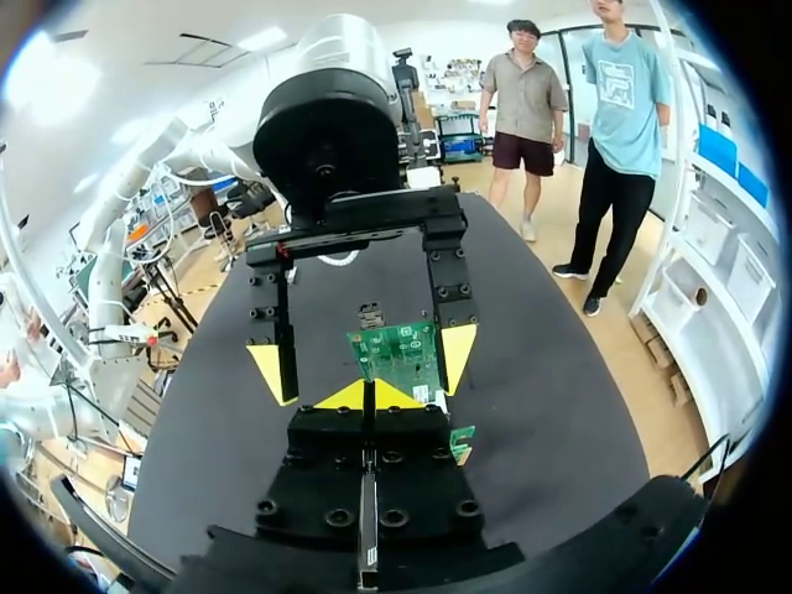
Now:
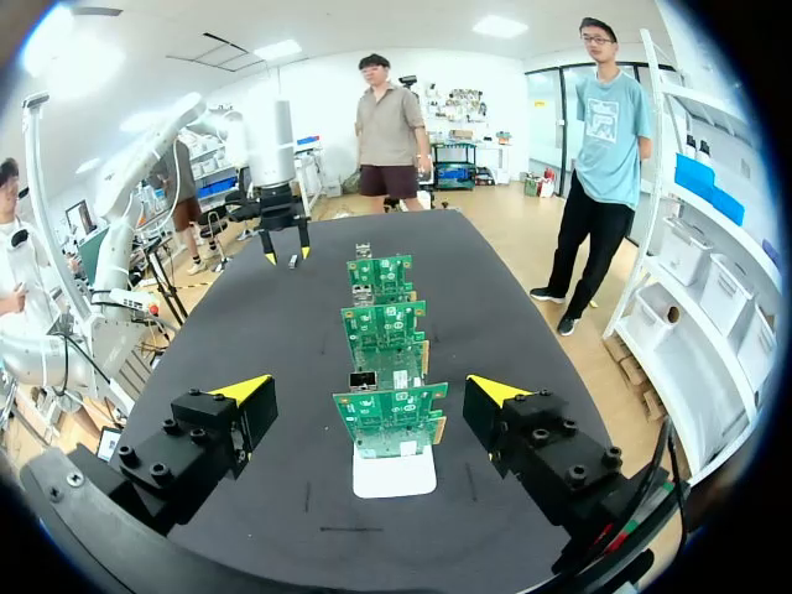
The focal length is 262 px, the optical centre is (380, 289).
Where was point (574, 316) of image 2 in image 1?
[600, 294]
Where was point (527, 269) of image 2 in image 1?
[549, 245]
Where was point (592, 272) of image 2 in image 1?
[616, 248]
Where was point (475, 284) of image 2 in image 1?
[511, 295]
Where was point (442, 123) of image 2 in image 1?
[442, 95]
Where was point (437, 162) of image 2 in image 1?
[442, 135]
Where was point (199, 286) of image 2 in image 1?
[209, 289]
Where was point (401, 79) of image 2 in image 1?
[395, 53]
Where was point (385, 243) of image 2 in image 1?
[397, 242]
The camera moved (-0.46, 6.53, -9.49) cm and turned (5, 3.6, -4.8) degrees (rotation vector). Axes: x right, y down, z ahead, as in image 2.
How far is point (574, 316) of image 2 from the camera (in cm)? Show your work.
In image 1: (600, 294)
Lens distortion: too large to triangulate
Depth ≈ 118.3 cm
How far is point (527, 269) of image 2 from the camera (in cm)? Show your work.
In image 1: (549, 245)
Lens distortion: too large to triangulate
Depth ≈ 178.1 cm
